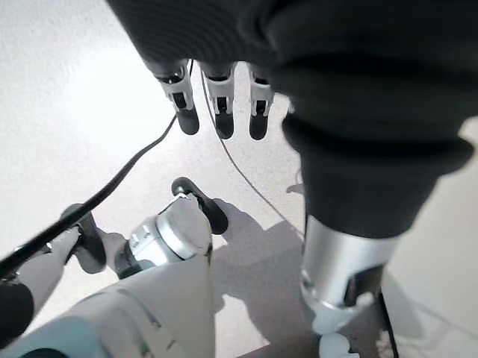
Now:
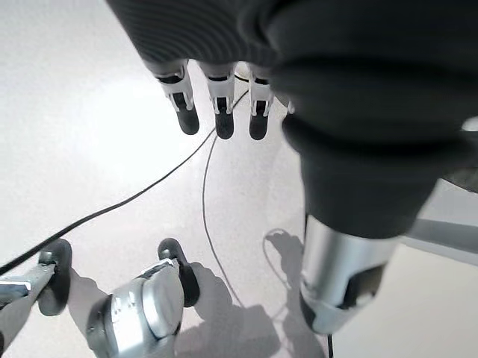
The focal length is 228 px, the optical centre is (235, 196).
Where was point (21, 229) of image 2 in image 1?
[36, 204]
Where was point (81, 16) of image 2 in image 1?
out of view
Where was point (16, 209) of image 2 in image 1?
[23, 187]
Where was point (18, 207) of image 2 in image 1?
[24, 185]
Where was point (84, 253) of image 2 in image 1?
[104, 212]
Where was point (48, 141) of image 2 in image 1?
[22, 108]
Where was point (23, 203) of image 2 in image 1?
[27, 180]
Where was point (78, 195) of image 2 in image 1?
[74, 156]
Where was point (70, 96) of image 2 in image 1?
[23, 51]
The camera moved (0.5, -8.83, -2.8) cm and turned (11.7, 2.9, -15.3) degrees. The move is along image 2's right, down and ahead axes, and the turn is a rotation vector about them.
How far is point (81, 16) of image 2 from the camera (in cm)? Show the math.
Same point in image 1: out of view, so can't triangulate
Depth: about 67.4 cm
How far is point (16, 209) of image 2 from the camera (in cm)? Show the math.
Same point in image 1: (23, 187)
Lens distortion: too large to triangulate
Depth: about 63.1 cm
